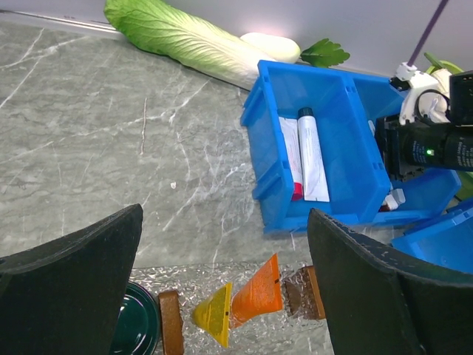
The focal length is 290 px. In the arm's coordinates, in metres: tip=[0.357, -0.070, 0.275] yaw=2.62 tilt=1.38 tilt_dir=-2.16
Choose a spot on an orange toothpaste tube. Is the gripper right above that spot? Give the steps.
Orange toothpaste tube: at (260, 297)
Spot straight below the gripper: (170, 283)
Error right in the picture ≈ 0.068 m
Error up in the picture ≈ -0.027 m
Picture right, in the arm's axes = (cos(yaw), sin(yaw)) = (cos(2.62), sin(2.62)) = (-0.867, 0.498)
Picture up, in the arm's axes = (-sin(yaw), cos(yaw)) = (-0.498, -0.867)
Move = error right × picture right + error up × picture up = 0.068 × (-0.867, 0.498) + (-0.027) × (-0.498, -0.867) = (-0.046, 0.057) m
New position = tip + move = (0.357, -0.070) + (-0.046, 0.057) = (0.311, -0.013) m
Length of the move = √((-0.046)² + 0.057²) = 0.073 m
Lined up (within 0.02 m)? 0.073 ≥ 0.02, so no
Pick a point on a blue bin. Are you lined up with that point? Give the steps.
Blue bin: at (344, 99)
Spot straight below the gripper: (170, 283)
Error right in the picture ≈ 0.227 m
Error up in the picture ≈ 0.273 m
Picture right, in the arm's axes = (cos(yaw), sin(yaw)) = (cos(2.62), sin(2.62)) = (-0.867, 0.498)
Picture up, in the arm's axes = (-sin(yaw), cos(yaw)) = (-0.498, -0.867)
Move = error right × picture right + error up × picture up = 0.227 × (-0.867, 0.498) + 0.273 × (-0.498, -0.867) = (-0.333, -0.124) m
New position = tip + move = (0.357, -0.070) + (-0.333, -0.124) = (0.024, -0.194) m
Length of the move = √((-0.333)² + (-0.124)²) = 0.355 m
Lined up (within 0.02 m)? 0.355 ≥ 0.02, so no
